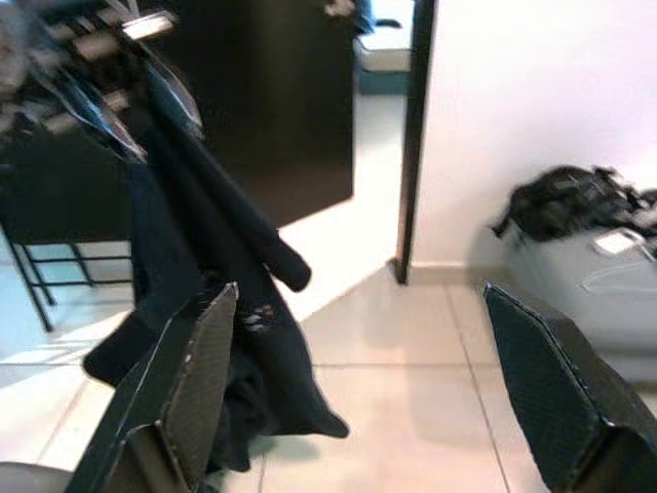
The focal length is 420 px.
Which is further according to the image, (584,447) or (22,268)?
(22,268)

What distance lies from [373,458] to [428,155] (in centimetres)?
74.9

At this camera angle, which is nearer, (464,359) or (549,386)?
(549,386)

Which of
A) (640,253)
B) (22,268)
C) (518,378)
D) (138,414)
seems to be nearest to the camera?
(138,414)

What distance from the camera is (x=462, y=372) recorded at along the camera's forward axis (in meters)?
1.081

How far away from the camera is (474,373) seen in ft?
3.515

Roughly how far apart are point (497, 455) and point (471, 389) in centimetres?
16.9

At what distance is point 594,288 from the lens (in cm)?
81.6

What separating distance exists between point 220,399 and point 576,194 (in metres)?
0.965

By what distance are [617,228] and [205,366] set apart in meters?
1.017

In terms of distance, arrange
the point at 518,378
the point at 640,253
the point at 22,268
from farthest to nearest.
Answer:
1. the point at 22,268
2. the point at 640,253
3. the point at 518,378

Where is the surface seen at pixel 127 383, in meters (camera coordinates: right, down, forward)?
(-0.037, 0.027, 0.076)

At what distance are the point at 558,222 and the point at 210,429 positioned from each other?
3.109ft

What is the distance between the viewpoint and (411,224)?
118.8 centimetres

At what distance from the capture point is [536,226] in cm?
90.5

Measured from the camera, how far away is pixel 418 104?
1038 millimetres

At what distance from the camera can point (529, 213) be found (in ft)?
3.016

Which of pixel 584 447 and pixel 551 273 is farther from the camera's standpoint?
pixel 551 273

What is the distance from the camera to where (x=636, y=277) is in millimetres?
819

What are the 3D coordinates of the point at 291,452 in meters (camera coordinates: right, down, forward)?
(-0.083, 0.484, 0.938)

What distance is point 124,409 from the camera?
6.9cm

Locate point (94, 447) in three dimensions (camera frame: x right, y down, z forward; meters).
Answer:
(-0.037, 0.034, 0.067)

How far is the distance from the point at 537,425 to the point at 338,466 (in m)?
0.935
